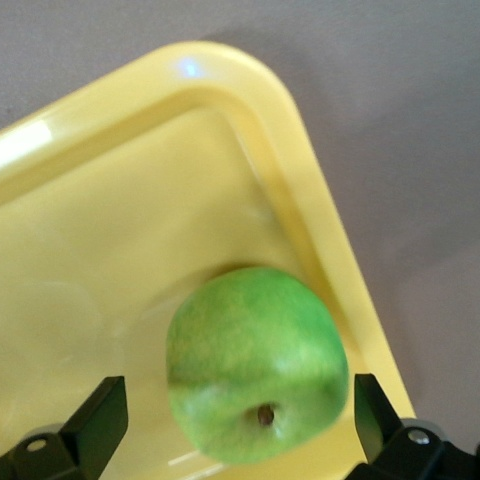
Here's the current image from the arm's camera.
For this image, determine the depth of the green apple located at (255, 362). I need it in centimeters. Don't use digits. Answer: fourteen centimetres
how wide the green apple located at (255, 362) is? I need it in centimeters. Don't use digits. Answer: seven centimetres
